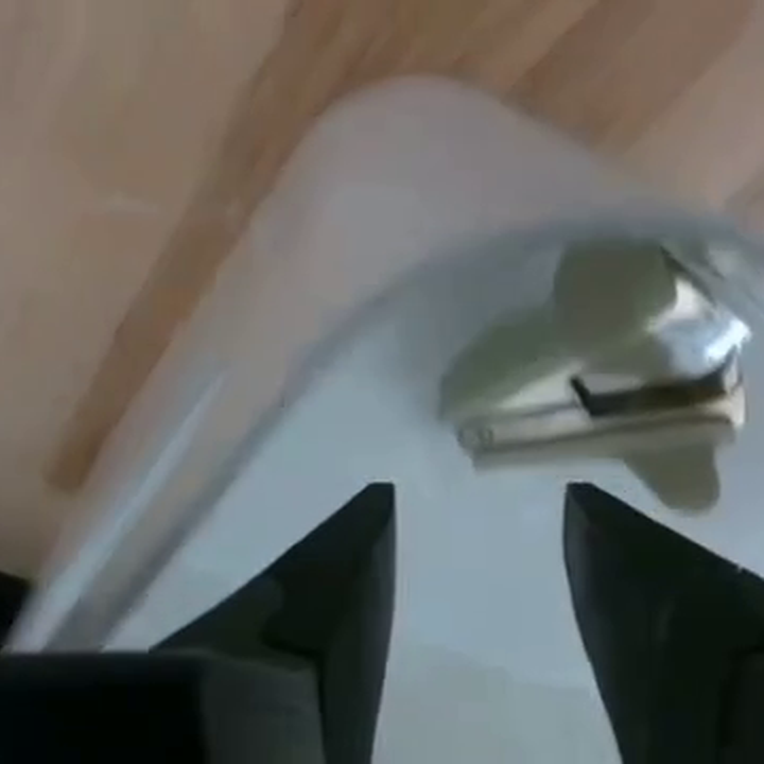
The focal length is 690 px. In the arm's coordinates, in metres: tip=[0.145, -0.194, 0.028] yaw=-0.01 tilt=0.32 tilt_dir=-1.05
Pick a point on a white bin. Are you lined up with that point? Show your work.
White bin: at (380, 276)
Spot straight below the gripper: (448, 388)
Gap right in the picture ≈ -0.012 m
Gap up in the picture ≈ 0.021 m
Picture right, in the arm's axes = (cos(yaw), sin(yaw)) = (cos(-0.01), sin(-0.01)) = (1.000, -0.010)
Picture up, in the arm's axes = (-sin(yaw), cos(yaw)) = (0.010, 1.000)
Move = gap right × picture right + gap up × picture up = -0.012 × (1.000, -0.010) + 0.021 × (0.010, 1.000) = (-0.012, 0.021) m
New position = tip + move = (0.145, -0.194) + (-0.012, 0.021) = (0.133, -0.173) m
Distance to move = √((-0.012)² + 0.021²) = 0.024 m
Lined up (within 0.02 m)? 0.024 ≥ 0.02, so no
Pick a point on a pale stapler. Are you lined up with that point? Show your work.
Pale stapler: at (612, 372)
Spot straight below the gripper: (448, 388)
Gap right in the picture ≈ 0.026 m
Gap up in the picture ≈ 0.010 m
Picture right, in the arm's axes = (cos(yaw), sin(yaw)) = (cos(-0.01), sin(-0.01)) = (1.000, -0.010)
Picture up, in the arm's axes = (-sin(yaw), cos(yaw)) = (0.010, 1.000)
Move = gap right × picture right + gap up × picture up = 0.026 × (1.000, -0.010) + 0.010 × (0.010, 1.000) = (0.026, 0.010) m
New position = tip + move = (0.145, -0.194) + (0.026, 0.010) = (0.171, -0.184) m
Distance to move = √(0.026² + 0.010²) = 0.028 m
Lined up (within 0.02 m)? 0.028 ≥ 0.02, so no
